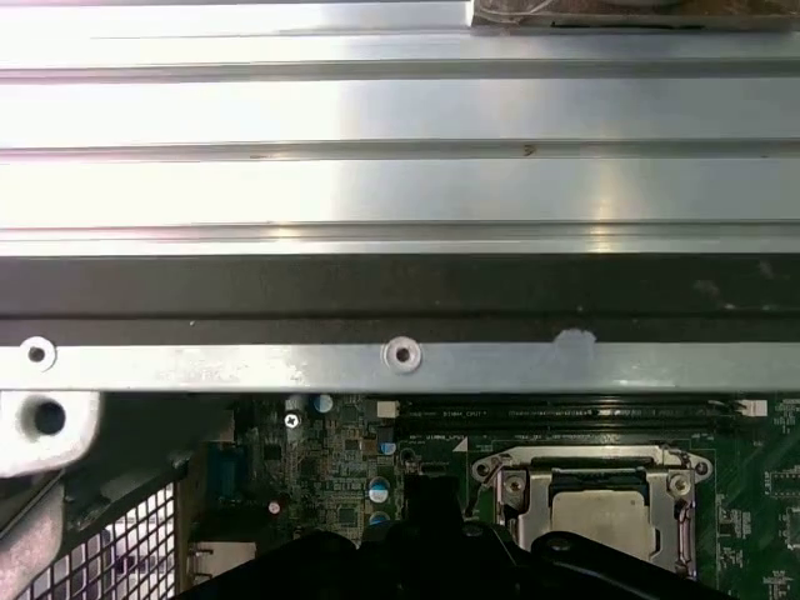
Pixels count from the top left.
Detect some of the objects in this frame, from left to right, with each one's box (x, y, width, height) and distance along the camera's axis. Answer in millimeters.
metal mesh grille: [18, 484, 158, 116], 151 mm
green motherboard: [208, 395, 592, 205], 214 mm
black RAM slot: [396, 396, 349, 40], 212 mm

